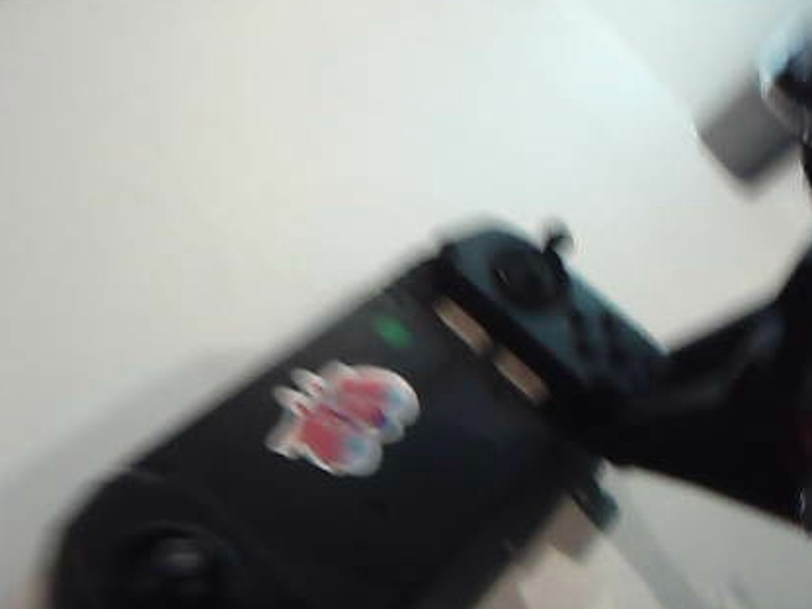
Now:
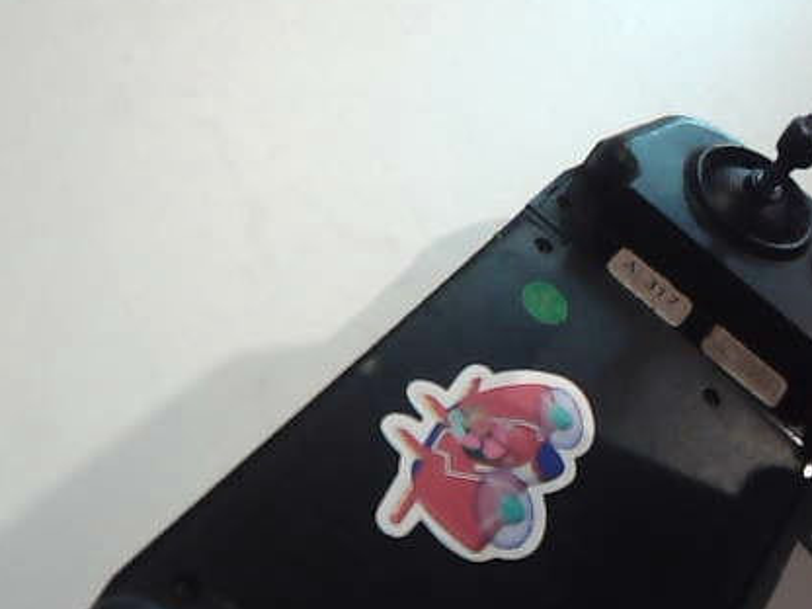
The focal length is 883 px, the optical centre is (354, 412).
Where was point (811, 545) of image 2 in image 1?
[577, 498]
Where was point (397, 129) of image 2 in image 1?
[309, 213]
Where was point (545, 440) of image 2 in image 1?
[384, 410]
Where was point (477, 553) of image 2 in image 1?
[336, 470]
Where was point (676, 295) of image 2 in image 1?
[480, 330]
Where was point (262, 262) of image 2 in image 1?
[213, 297]
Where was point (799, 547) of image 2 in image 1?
[568, 498]
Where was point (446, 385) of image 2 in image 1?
[318, 373]
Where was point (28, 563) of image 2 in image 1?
[63, 465]
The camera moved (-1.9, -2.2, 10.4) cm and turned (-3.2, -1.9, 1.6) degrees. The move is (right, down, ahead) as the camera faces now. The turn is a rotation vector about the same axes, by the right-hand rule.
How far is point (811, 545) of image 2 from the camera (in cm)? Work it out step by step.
Same point in image 1: (577, 498)
Lens distortion: small
Without the rotation = (577, 498) rotated by (3.2, 1.9, -1.6) degrees = (609, 442)
Disparity in x = 609 - 811 = -202 px
Pixels from centre = 609 - 354 = 255 px
Depth = (focal length × move right - pixels from centre × move ahead) / disparity = (883 × (-1.9) - 255 × 10.4) / (-202) = (-1677.7 - 2652) / (-202) = -4329.7 / (-202) = 21.4 cm
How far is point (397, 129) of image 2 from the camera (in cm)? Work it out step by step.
Same point in image 1: (309, 213)
Lens distortion: small
Without the rotation = (309, 213) rotated by (3.2, 1.9, -1.6) degrees = (332, 162)
Disparity in x = 332 - 397 = -65 px
Pixels from centre = 332 - 354 = -22 px
Depth = (focal length × move right - pixels from centre × move ahead) / disparity = (883 × (-1.9) - (-22) × 10.4) / (-65) = (-1677.7 - (-228.8)) / (-65) = -1448.9 / (-65) = 22.3 cm
